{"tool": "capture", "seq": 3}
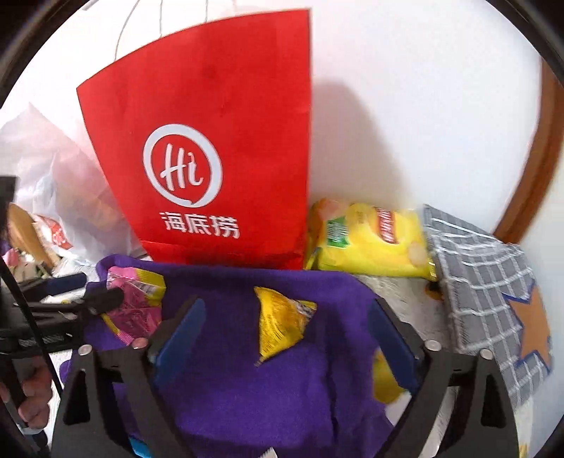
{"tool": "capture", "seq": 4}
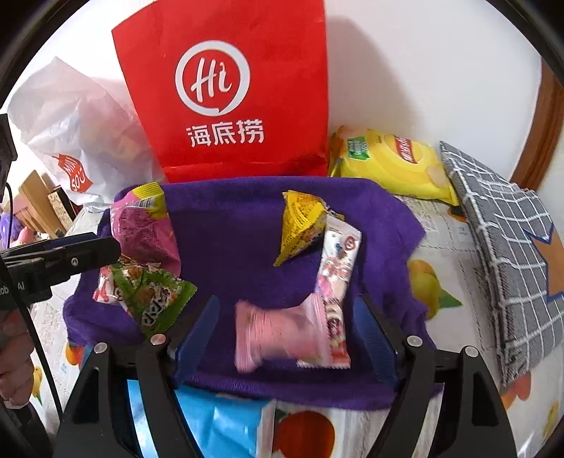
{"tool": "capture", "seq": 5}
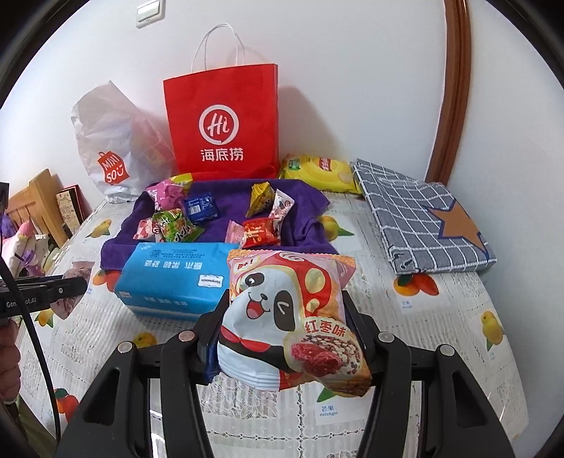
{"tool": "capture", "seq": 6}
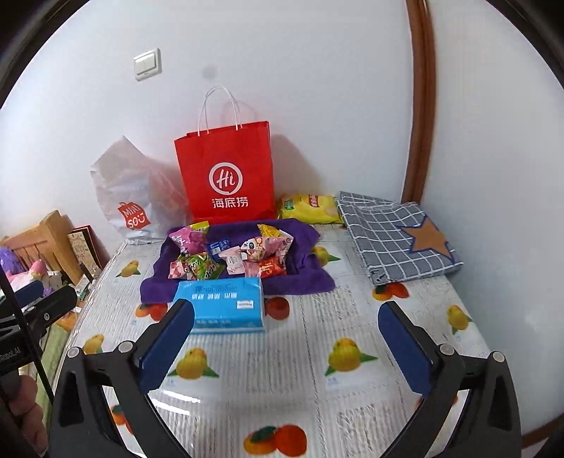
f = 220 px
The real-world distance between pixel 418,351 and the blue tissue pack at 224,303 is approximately 11.8in.
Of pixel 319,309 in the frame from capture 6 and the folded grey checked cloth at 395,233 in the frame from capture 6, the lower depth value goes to pixel 319,309 in the frame from capture 6.
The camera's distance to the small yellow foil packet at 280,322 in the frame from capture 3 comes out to 7.0in.
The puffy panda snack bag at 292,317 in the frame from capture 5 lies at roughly 3.1in from the camera.
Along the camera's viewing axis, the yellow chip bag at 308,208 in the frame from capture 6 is 23.1in out.
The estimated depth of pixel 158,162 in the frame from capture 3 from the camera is 6.4in.
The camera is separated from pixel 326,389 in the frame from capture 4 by 4.4in.
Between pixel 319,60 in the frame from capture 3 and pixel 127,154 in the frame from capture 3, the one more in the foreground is pixel 127,154 in the frame from capture 3.
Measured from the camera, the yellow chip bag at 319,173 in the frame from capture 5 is 18.0in away.
